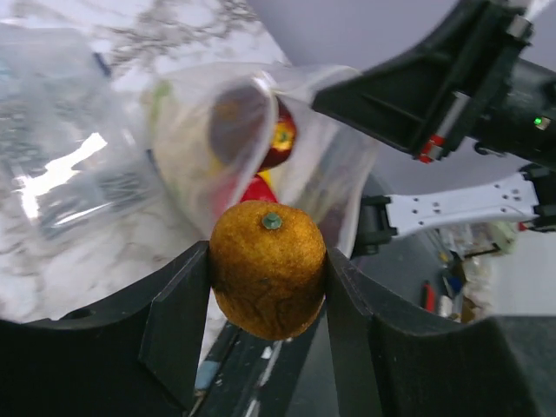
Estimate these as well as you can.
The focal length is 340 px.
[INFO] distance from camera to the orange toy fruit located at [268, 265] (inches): 4.8
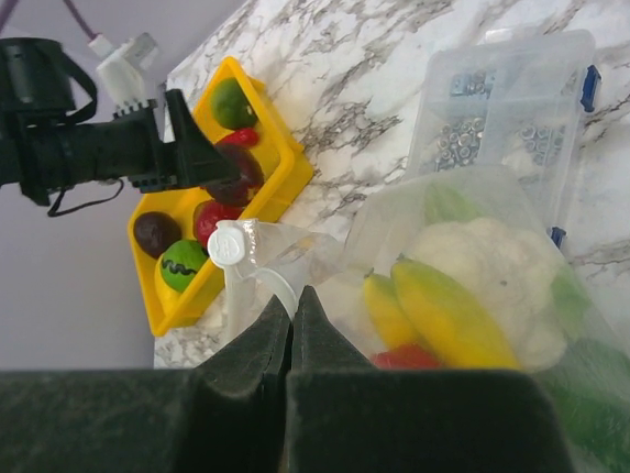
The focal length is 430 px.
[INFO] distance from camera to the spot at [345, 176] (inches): 20.1
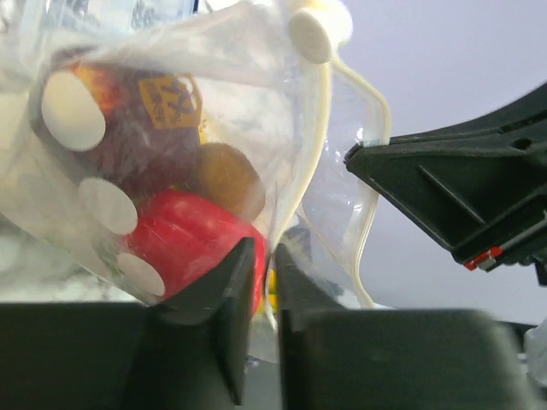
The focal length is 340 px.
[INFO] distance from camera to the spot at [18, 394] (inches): 1.1
